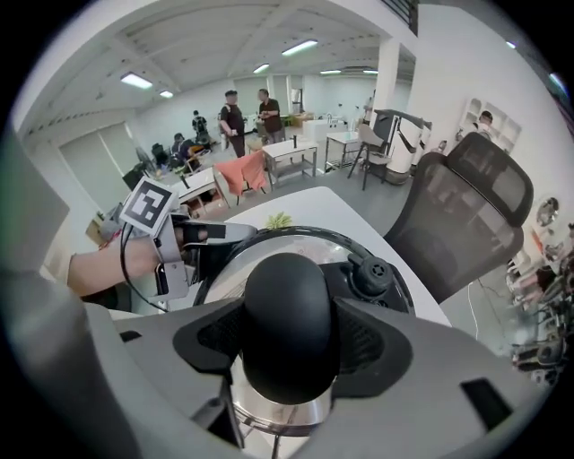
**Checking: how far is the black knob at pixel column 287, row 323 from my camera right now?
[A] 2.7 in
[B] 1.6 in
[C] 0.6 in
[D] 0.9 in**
A

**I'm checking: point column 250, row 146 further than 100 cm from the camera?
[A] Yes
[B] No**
A

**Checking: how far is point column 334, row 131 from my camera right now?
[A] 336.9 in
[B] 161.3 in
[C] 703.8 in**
B

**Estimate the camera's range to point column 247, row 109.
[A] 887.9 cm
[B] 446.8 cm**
B

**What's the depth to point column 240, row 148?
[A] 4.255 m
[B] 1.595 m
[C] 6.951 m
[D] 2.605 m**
D

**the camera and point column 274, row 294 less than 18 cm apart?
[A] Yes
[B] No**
A

